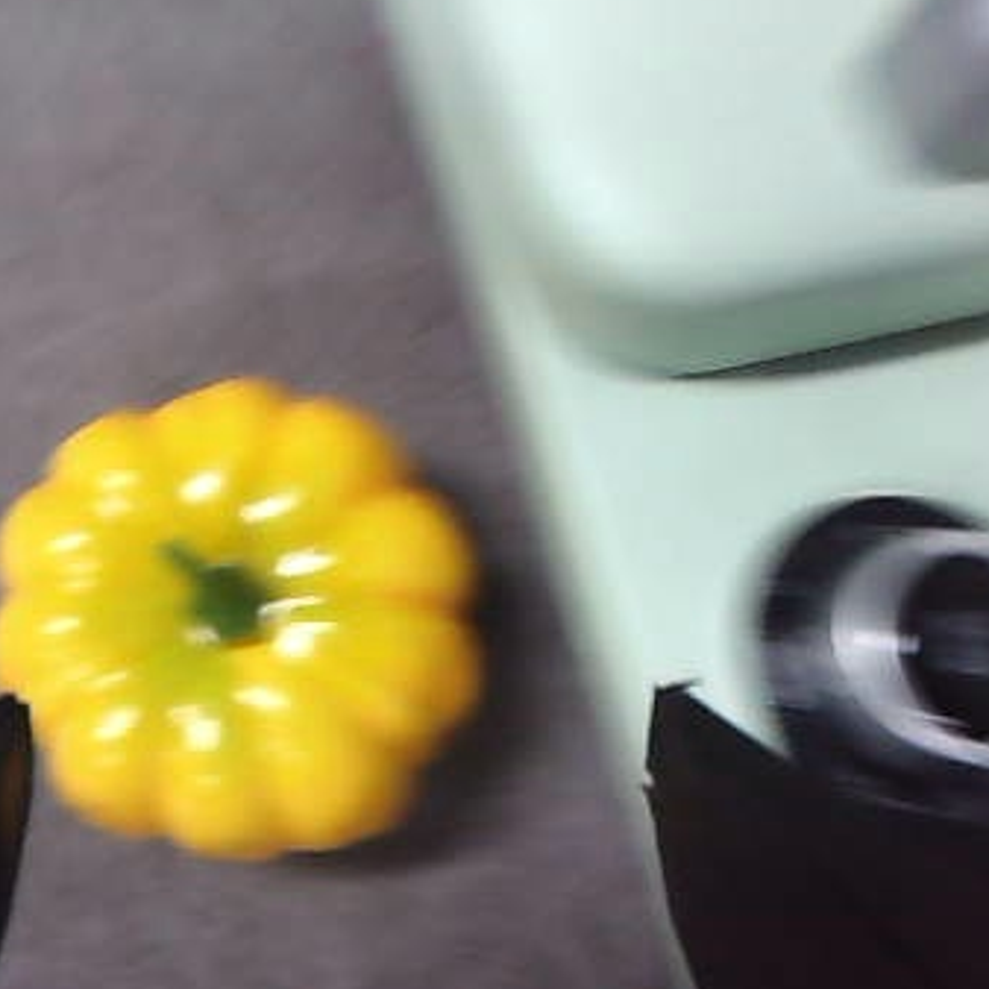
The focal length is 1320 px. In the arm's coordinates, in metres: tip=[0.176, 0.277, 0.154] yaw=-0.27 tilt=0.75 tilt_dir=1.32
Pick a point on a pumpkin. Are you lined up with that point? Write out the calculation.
Pumpkin: at (233, 611)
Where the gripper would land, going straight down: (343, 823)
Offset right in the image ≈ -0.018 m
Offset up in the image ≈ 0.032 m
Image right, in the arm's axes = (cos(yaw), sin(yaw)) = (cos(-0.27), sin(-0.27)) = (0.964, -0.267)
Image up, in the arm's axes = (-sin(yaw), cos(yaw)) = (0.267, 0.964)
Move = offset right × image right + offset up × image up = -0.018 × (0.964, -0.267) + 0.032 × (0.267, 0.964) = (-0.009, 0.036) m
Goal = tip + move = (0.176, 0.277) + (-0.009, 0.036) = (0.167, 0.313) m
Distance to move = √((-0.009)² + 0.036²) = 0.037 m
Lined up (within 0.02 m)? 0.037 ≥ 0.02, so no
